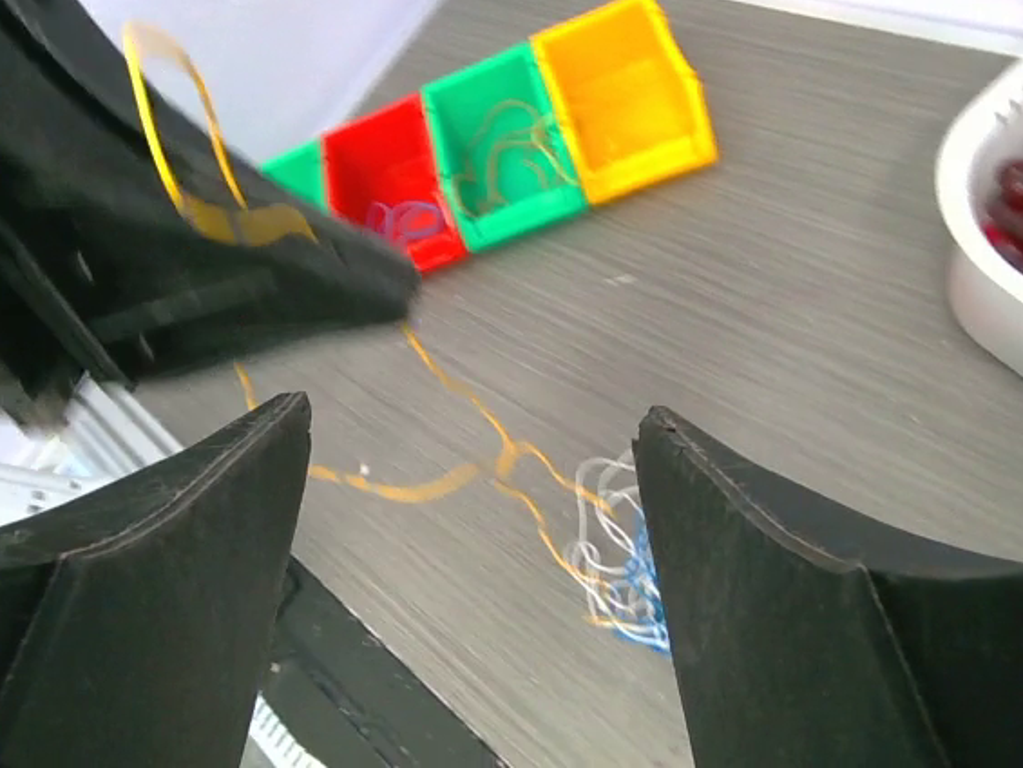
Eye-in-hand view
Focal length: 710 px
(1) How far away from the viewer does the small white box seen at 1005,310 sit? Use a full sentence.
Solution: The small white box seen at 1005,310 is at a depth of 43.0cm.
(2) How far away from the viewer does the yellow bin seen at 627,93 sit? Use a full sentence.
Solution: The yellow bin seen at 627,93 is at a depth of 72.3cm.
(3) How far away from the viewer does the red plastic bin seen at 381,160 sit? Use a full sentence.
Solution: The red plastic bin seen at 381,160 is at a depth of 77.8cm.
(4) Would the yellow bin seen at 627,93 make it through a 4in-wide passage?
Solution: no
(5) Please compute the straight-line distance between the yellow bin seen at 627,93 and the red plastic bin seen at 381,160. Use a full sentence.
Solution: The red plastic bin seen at 381,160 lies at a distance from the yellow bin seen at 627,93 of about 27.1cm.
